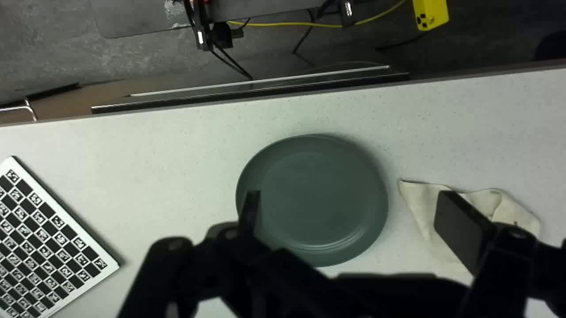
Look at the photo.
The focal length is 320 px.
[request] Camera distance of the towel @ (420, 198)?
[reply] 54.2 cm
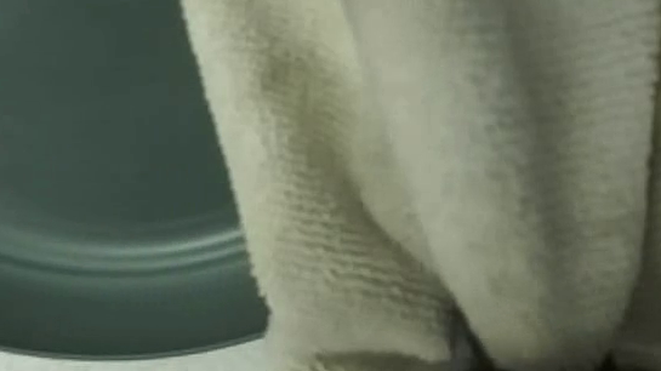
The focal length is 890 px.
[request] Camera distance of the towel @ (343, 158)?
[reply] 15.7 cm
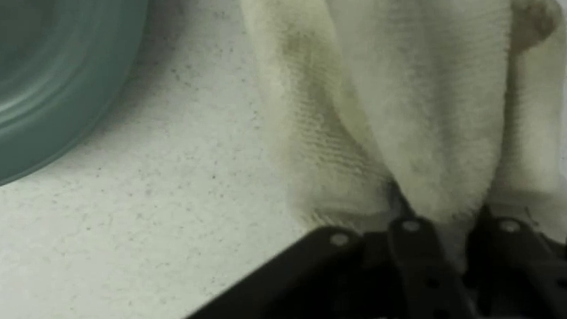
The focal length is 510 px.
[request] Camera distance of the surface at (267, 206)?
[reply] 31.1 cm
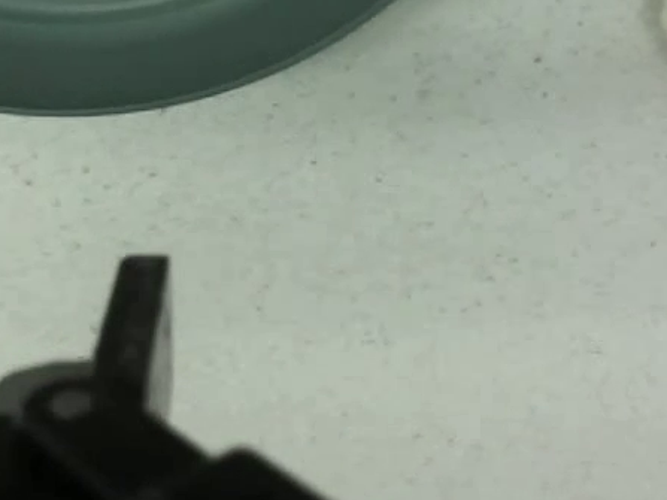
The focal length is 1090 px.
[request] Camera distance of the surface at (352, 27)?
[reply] 29.7 cm
